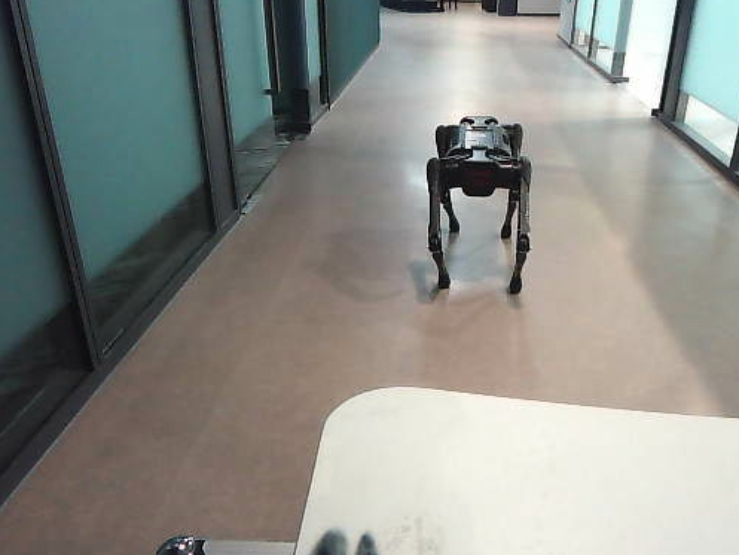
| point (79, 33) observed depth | 1.62 m |
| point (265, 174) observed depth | 3.29 m |
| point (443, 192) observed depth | 2.14 m |
